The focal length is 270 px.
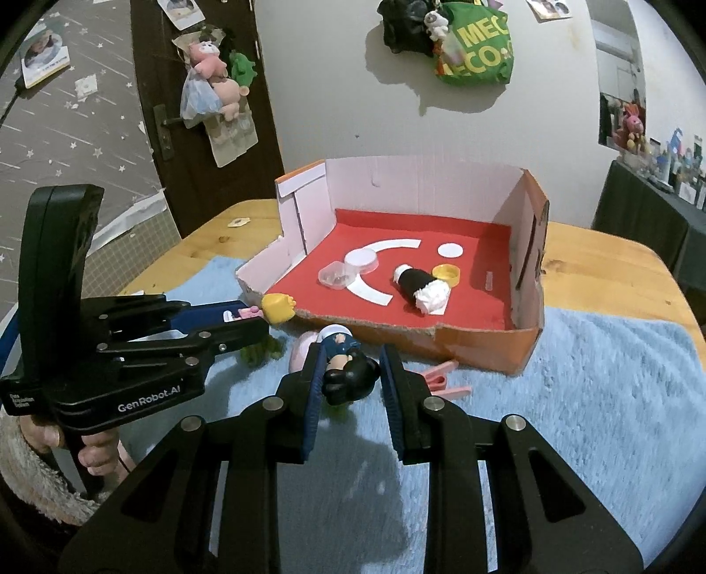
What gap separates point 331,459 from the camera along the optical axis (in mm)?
156

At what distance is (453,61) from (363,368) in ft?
3.88

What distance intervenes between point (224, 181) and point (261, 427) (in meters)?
1.43

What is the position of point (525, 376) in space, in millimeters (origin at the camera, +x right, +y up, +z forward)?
(141, -76, 176)

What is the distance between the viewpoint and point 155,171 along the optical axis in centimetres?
83.1

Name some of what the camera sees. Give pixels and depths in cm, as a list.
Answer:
- pink clip [444,380]: 18.3 cm
- box [527,340]: 15.2 cm

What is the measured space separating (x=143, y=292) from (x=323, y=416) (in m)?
0.37

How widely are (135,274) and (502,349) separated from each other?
1.17 m

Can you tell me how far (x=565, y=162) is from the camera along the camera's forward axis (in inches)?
34.20

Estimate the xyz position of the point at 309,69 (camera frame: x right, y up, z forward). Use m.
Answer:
(-0.218, 1.137, 1.122)

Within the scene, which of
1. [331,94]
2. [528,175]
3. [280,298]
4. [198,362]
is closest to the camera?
[198,362]

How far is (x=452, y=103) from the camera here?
3.210ft

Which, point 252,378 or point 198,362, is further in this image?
point 252,378

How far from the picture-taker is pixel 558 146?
84.6cm

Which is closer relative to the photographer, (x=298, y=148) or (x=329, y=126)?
(x=329, y=126)

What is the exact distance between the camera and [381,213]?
37.9cm

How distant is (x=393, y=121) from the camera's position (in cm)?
116.0

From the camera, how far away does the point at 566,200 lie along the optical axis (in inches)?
38.23
